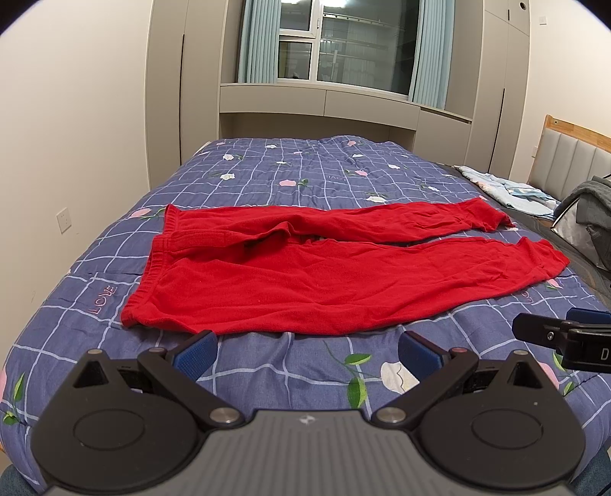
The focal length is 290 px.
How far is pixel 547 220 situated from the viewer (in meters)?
0.85

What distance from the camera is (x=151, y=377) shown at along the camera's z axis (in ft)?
0.25

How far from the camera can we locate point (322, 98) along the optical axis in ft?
5.24

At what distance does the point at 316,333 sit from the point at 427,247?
0.880 ft

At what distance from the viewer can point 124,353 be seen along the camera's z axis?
0.698 ft

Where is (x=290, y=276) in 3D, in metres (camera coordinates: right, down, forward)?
(-0.021, 0.014, 0.330)

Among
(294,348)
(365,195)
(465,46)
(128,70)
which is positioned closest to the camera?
(294,348)

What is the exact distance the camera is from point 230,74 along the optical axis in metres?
1.68

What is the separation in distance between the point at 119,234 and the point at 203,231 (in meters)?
0.19

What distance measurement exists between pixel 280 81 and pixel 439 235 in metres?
2.12

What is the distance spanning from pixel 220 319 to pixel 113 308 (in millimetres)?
136

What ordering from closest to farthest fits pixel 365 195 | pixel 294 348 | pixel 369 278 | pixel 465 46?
pixel 294 348
pixel 369 278
pixel 365 195
pixel 465 46

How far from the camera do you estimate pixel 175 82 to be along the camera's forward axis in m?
1.43

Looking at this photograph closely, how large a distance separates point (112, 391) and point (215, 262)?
0.28 meters

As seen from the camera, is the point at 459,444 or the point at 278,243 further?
the point at 278,243

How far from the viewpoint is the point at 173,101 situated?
1.50 m

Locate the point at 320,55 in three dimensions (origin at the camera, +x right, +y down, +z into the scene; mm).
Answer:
(98, -1839, 1991)

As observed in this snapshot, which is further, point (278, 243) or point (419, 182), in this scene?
point (419, 182)

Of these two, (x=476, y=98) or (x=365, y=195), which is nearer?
(x=365, y=195)

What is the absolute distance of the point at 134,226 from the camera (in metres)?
0.41

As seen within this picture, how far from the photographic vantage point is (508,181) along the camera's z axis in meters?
1.14

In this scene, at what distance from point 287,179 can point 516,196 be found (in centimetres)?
107.8

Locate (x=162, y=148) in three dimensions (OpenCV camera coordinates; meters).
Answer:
(-1.022, -0.807, 1.664)
